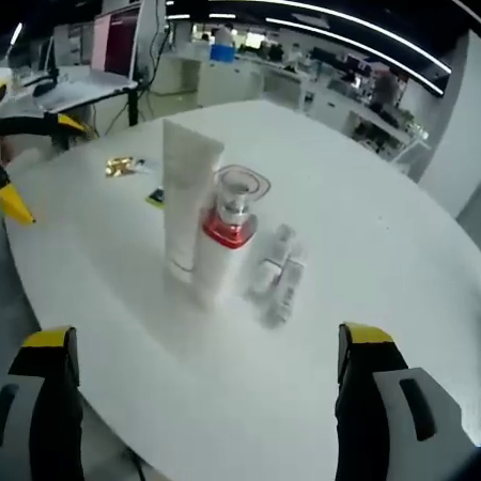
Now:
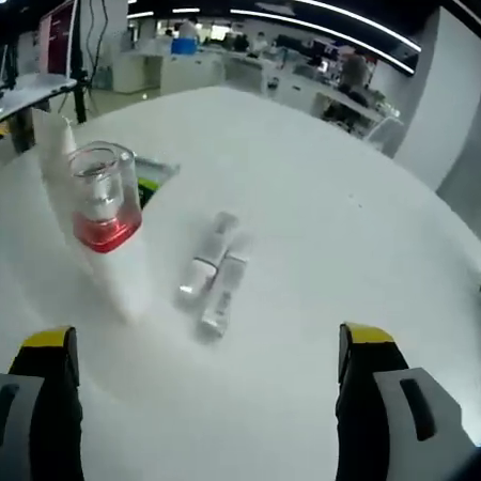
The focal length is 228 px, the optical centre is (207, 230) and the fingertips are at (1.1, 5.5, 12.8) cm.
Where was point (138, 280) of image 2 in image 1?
[234, 272]
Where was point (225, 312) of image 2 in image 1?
[289, 303]
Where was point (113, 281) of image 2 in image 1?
[221, 270]
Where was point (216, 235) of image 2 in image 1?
[280, 242]
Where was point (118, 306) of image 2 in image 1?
[204, 290]
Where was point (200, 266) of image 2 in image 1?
[269, 266]
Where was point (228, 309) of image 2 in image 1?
[292, 301]
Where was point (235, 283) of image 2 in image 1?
[296, 282]
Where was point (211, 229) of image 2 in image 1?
[275, 237]
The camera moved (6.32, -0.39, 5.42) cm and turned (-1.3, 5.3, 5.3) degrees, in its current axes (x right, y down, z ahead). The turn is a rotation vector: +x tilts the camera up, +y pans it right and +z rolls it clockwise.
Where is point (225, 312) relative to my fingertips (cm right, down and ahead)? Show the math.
Same point in image 1: (289, 303)
Lens distortion: too large to triangulate
Depth by eye ≈ 19.8 cm
Right of the camera ≈ 1.6 cm
Down from the camera ≈ 7.6 cm
From the fingertips = (right, down, depth) − fingertips = (1.6, 7.6, 19.8) − (1.1, 5.5, 12.8) = (0.5, 2.1, 7.0) cm
Would closing now pinch that exact spot? no
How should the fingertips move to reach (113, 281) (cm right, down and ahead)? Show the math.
Same point in image 1: (221, 270)
Lens distortion: too large to triangulate
Depth by eye ≈ 14.5 cm
Right of the camera ≈ -6.5 cm
Down from the camera ≈ 3.6 cm
From the fingertips = (right, down, depth) − fingertips = (-6.5, 3.6, 14.5) − (1.1, 5.5, 12.8) = (-7.6, -1.9, 1.7) cm
Would closing now pinch that exact spot? no
